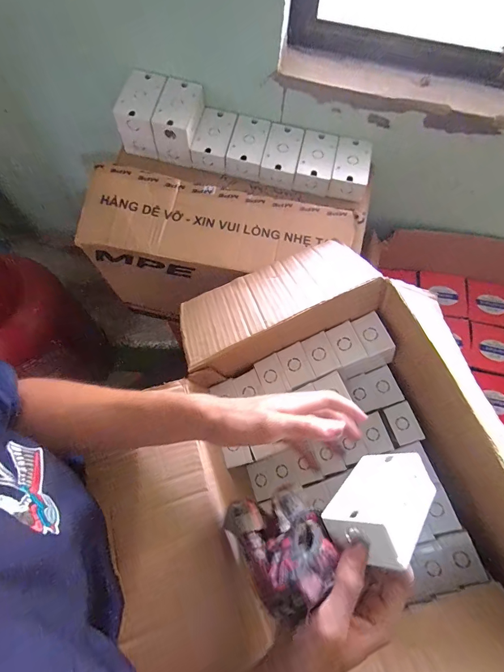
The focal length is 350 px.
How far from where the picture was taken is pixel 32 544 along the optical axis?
0.795ft

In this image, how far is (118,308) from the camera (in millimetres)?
1109

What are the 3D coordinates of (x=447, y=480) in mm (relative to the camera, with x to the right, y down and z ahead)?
(284, 210, 503)

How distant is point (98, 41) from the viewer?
0.372m

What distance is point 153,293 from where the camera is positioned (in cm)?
83.8

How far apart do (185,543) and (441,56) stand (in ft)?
2.730

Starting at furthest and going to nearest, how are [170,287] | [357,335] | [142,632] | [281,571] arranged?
[170,287], [357,335], [142,632], [281,571]

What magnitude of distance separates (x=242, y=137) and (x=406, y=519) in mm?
635

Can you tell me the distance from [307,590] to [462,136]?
719 mm

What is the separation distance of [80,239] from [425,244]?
2.430 ft

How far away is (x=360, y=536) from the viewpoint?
11.25 inches

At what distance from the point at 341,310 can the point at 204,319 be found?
202mm

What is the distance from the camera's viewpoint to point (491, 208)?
0.733 metres

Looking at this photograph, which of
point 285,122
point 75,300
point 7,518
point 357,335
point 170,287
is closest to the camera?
point 7,518

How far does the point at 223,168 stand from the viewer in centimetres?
63.2

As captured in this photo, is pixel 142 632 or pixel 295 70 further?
pixel 295 70

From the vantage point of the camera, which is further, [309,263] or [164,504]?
[309,263]

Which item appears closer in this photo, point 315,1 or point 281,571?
point 281,571

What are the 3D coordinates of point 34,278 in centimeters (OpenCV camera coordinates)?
(-62.4, -16.5, 99.1)

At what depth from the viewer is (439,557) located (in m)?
0.494

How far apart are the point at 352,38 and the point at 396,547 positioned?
72.2 centimetres

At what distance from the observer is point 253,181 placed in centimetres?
64.5

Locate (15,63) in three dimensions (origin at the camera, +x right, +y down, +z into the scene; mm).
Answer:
(-246, -283, 359)
